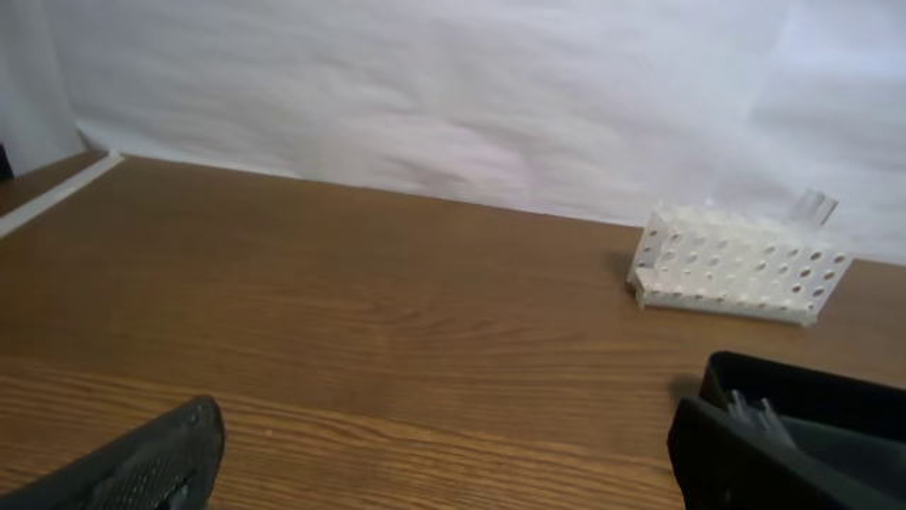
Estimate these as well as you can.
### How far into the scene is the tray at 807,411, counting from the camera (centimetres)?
33.7cm.

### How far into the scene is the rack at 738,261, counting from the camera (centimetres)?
43.5cm.

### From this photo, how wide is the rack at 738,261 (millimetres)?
97mm.

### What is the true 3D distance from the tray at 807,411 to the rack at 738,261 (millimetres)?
148mm.

